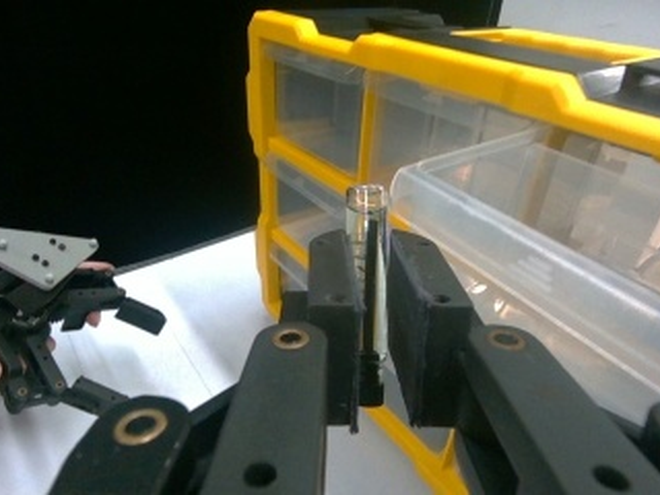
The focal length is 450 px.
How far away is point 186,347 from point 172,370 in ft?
0.100

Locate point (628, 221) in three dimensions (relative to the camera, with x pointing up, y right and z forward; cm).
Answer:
(1.1, 12.2, 18.3)

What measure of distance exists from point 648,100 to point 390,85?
125mm

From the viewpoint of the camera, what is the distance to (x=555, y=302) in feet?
0.383

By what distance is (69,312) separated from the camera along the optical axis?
1.205 feet

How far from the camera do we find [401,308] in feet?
0.274

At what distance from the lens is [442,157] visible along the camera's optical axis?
6.35 inches

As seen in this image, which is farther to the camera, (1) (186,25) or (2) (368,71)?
(1) (186,25)

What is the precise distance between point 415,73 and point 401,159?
0.181 feet

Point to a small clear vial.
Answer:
(366,211)

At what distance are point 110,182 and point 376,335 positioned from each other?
3.786 feet

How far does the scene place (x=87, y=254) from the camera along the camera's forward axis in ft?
1.141

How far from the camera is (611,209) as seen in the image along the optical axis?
0.186m

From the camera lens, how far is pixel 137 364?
1.475 feet

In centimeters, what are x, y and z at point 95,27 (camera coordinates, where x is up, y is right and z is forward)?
(45.7, -48.7, 92.1)

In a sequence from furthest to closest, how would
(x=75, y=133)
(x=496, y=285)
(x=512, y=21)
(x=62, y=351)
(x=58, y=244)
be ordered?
(x=512, y=21) > (x=75, y=133) > (x=62, y=351) > (x=58, y=244) > (x=496, y=285)

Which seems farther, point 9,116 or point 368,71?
point 9,116

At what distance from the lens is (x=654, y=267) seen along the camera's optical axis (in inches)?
7.06
